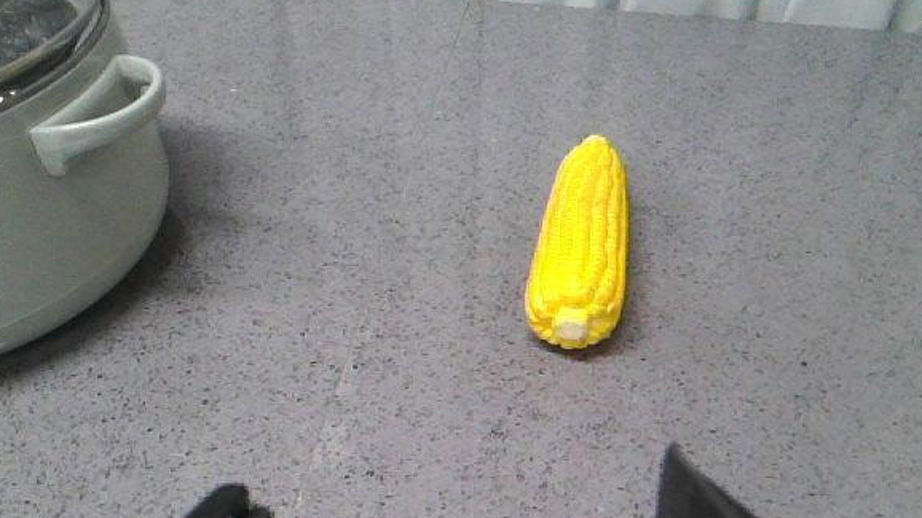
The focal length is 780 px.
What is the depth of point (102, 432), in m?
0.379
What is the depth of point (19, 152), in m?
0.344
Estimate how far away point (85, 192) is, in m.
0.379
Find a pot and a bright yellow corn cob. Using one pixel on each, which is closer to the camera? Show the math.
Pot: at (53, 163), depth ≈ 35.4 cm
Bright yellow corn cob: at (578, 273), depth ≈ 39.4 cm
Comparison: 35.4 < 39.4
Answer: pot
